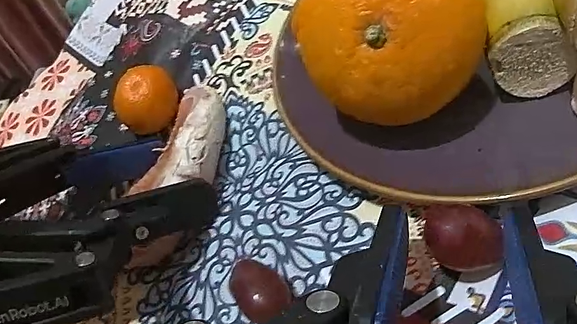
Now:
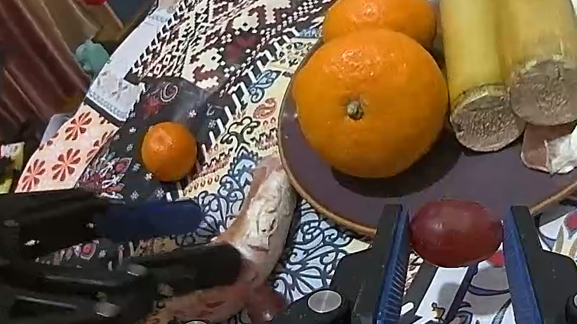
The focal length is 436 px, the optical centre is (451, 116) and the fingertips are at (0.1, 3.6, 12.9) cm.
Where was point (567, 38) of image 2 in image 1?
out of view
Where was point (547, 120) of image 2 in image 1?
out of view
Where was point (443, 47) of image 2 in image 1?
out of view
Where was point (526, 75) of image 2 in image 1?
out of view
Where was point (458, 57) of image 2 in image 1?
out of view
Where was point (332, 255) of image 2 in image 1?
[336, 220]
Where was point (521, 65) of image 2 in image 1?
out of view
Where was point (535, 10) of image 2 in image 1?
out of view
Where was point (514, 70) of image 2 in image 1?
out of view
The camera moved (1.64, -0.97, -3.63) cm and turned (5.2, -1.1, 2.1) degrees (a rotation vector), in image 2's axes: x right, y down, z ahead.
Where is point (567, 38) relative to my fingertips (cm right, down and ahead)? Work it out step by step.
Same point in image 1: out of view, so can't triangulate
Estimated depth ≈ 16.3 cm
Right of the camera ≈ 4.5 cm
Down from the camera ≈ -3.0 cm
Offset = (right, down, depth) − fingertips = (4.5, -3.0, 16.3) − (0.1, 3.6, 12.9) = (4.4, -6.6, 3.4) cm
Between the fingers? no
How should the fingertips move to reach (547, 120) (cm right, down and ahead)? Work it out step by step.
Same point in image 1: out of view, so can't triangulate
Estimated depth ≈ 17.2 cm
Right of the camera = (x − centre x) × depth / focal length = (547 − 451) × 17.2 / 436 = 3.8 cm
Down from the camera = (y − centre y) × depth / focal length = (120 − 116) × 17.2 / 436 = 0.2 cm
Offset = (right, down, depth) − fingertips = (3.8, 0.2, 17.2) − (0.1, 3.6, 12.9) = (3.7, -3.4, 4.3) cm
Between the fingers? no
